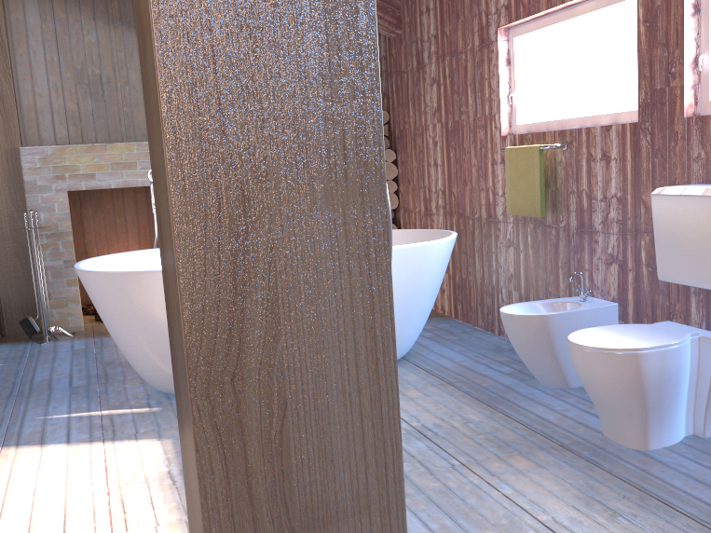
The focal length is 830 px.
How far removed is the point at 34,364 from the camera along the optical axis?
196 inches

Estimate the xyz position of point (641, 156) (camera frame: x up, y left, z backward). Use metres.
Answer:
(0.46, -1.20, -3.43)

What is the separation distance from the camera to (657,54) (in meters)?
3.27

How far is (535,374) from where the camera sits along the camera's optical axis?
3719 mm

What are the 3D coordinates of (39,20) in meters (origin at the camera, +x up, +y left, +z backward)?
(1.70, 2.17, -5.90)

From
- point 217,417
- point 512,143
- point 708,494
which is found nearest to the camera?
point 217,417

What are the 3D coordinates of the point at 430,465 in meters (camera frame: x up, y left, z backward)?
(-0.70, -0.26, -2.88)

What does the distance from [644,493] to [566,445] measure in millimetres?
483

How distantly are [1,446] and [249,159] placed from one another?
2.97 m

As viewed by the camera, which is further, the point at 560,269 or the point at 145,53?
the point at 560,269

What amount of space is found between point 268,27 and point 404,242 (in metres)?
3.99

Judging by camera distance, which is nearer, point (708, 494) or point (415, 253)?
point (708, 494)

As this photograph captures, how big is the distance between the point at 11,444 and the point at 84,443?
1.03 feet

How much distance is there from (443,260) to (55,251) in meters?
2.99

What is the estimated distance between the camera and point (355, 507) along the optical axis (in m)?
1.04

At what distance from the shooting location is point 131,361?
3982mm

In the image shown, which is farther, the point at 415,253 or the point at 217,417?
the point at 415,253

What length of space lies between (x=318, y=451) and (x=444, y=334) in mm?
4030

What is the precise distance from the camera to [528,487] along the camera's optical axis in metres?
2.62

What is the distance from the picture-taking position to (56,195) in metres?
5.84

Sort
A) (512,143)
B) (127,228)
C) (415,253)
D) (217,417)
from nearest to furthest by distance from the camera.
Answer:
(217,417) → (415,253) → (512,143) → (127,228)

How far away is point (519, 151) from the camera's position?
4.24 metres

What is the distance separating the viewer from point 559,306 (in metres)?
3.83
